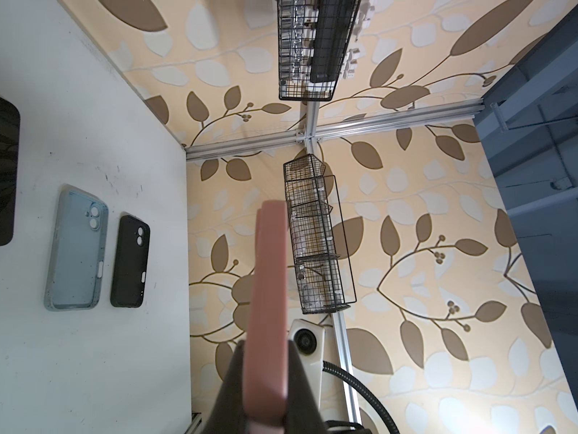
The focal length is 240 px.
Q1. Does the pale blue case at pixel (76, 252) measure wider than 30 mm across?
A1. yep

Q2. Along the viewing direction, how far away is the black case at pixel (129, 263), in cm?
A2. Its depth is about 43.9 cm.

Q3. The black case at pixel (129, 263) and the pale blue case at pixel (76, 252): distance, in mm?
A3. Looks like 112 mm.

